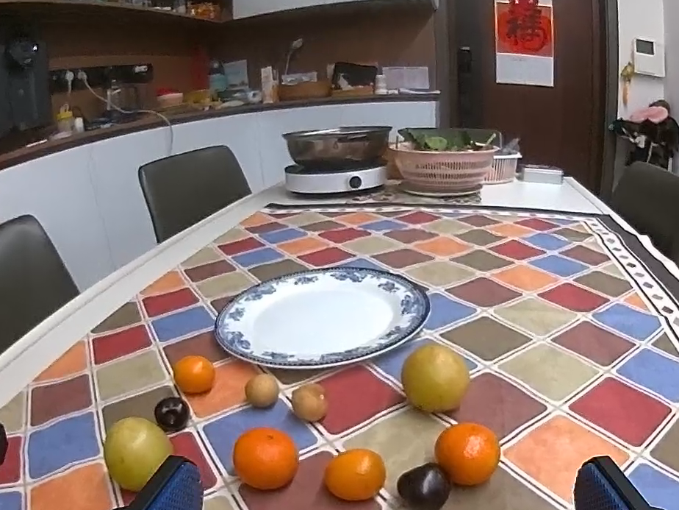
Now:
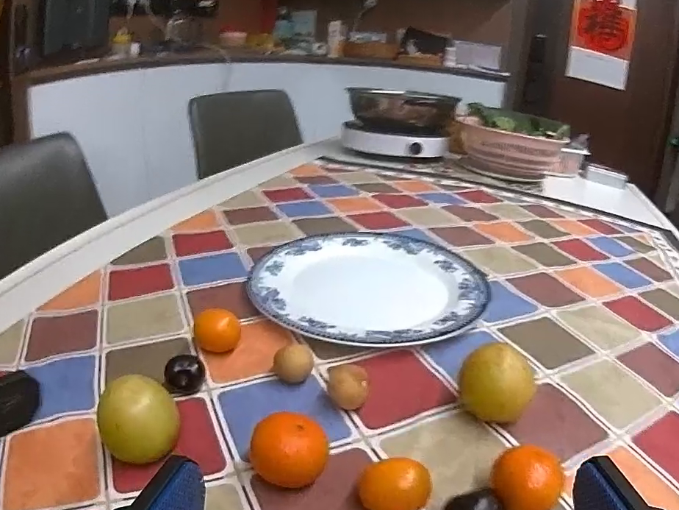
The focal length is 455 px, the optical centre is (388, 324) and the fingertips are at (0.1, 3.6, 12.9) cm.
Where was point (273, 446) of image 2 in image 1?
[251, 457]
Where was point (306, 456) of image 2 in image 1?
[279, 461]
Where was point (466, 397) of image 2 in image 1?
[410, 395]
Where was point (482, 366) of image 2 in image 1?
[417, 365]
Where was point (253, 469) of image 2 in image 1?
[239, 479]
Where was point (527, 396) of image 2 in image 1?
[463, 384]
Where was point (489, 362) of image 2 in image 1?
[423, 361]
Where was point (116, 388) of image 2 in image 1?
[115, 431]
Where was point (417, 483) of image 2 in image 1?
[371, 467]
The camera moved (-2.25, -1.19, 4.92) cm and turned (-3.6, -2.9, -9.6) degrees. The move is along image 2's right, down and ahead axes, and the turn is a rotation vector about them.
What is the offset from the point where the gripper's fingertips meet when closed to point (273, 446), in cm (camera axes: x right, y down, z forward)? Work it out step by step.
Same point in image 1: (251, 457)
Lens distortion: small
Without the rotation = (251, 457) rotated by (3.6, 2.9, 9.6) degrees = (260, 403)
Shift in y = 403 - 446 = -43 px
Pixels from centre = 403 - 324 = 79 px
Depth = (focal length · move down - pixels from centre · move ahead) / shift = (455 · (-1.19) - 79 · 4.92) / (-43) = (-541.45 - 388.68) / (-43) = -930.13 / (-43) = 21.6 cm
Right of the camera ≈ -5.7 cm
Down from the camera ≈ 6.1 cm
Offset = (right, down, depth) - fingertips = (-5.7, 6.1, 21.6) - (0.1, 3.6, 12.9) = (-5.8, 2.5, 8.7) cm
Between the fingers? no
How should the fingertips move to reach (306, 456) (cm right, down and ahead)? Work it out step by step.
Same point in image 1: (279, 461)
Lens distortion: small
Without the rotation = (279, 461) rotated by (3.6, 2.9, 9.6) degrees = (286, 412)
Shift in y = 412 - 456 = -44 px
Pixels from centre = 412 - 324 = 88 px
Depth = (focal length · move down - pixels from centre · move ahead) / shift = (455 · (-1.19) - 88 · 4.92) / (-44) = (-541.45 - 432.96) / (-44) = -974.41 / (-44) = 22.1 cm
Right of the camera ≈ -4.2 cm
Down from the camera ≈ 6.7 cm
Offset = (right, down, depth) - fingertips = (-4.2, 6.7, 22.1) - (0.1, 3.6, 12.9) = (-4.3, 3.1, 9.2) cm
Between the fingers? no
